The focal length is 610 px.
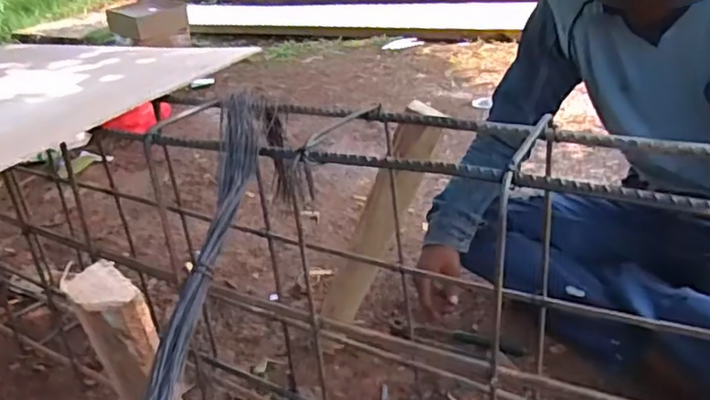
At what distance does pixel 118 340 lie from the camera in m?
0.50

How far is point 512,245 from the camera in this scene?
3.434 feet

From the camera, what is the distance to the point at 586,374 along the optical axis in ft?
3.20

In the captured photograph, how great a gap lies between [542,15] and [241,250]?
2.642 feet

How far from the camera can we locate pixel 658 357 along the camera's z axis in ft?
2.91

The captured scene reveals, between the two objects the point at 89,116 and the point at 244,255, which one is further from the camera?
the point at 244,255

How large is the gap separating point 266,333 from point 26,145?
2.046ft

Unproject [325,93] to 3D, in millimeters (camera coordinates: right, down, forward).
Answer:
(-124, -445, 2525)

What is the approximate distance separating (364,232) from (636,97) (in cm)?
48.9

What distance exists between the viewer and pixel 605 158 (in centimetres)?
169.0

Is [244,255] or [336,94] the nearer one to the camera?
[244,255]

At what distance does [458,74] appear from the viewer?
2.58 metres

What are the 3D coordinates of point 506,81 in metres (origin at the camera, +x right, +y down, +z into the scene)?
(0.271, -0.214, 1.088)

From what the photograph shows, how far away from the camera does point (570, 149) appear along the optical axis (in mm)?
1703

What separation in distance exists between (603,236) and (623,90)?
0.24 metres

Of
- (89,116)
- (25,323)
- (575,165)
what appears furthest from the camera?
(575,165)

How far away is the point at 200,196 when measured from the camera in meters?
1.67

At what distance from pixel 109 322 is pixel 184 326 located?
0.398 feet

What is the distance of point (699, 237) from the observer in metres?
0.89

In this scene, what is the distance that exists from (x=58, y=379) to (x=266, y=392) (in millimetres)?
385

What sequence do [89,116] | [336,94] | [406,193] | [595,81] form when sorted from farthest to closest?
[336,94], [595,81], [406,193], [89,116]

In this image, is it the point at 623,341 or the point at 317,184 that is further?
the point at 317,184

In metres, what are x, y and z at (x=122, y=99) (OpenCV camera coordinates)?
(-0.288, -0.125, 0.743)
